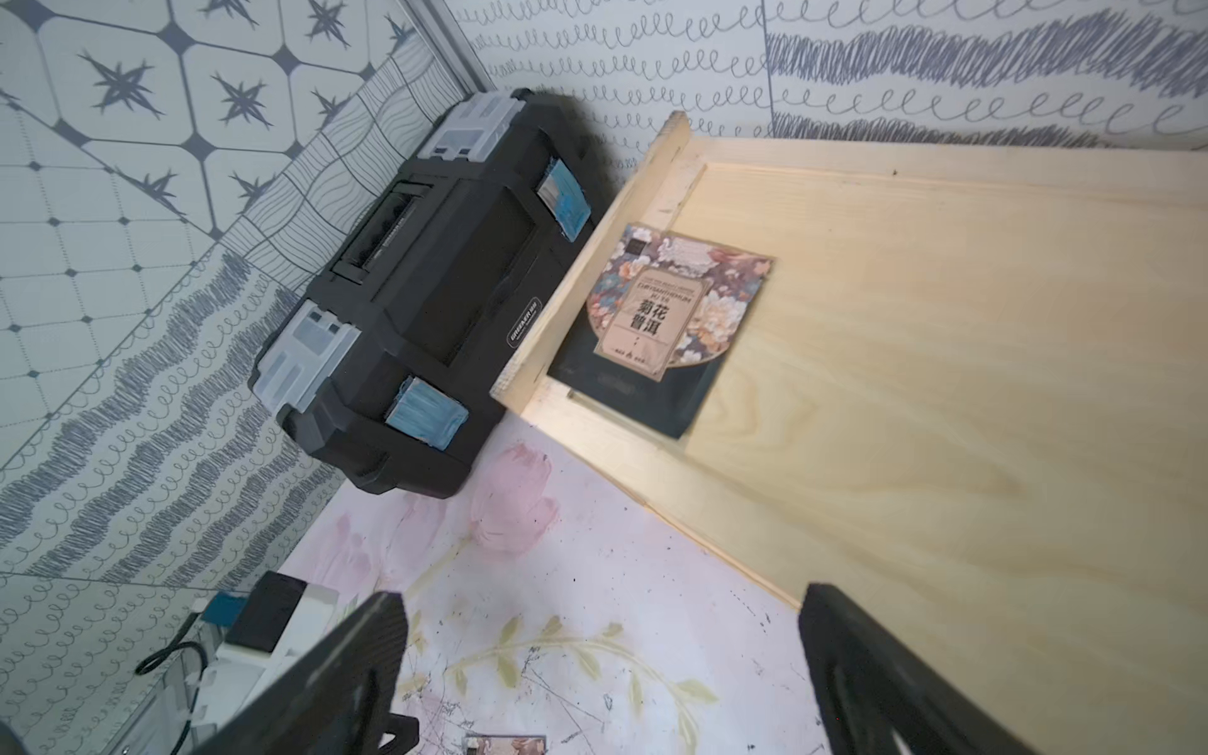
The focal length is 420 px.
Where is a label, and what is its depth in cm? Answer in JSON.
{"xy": [639, 339], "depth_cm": 19.5}
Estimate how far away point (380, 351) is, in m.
0.364
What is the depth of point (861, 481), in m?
0.136
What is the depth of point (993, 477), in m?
0.121
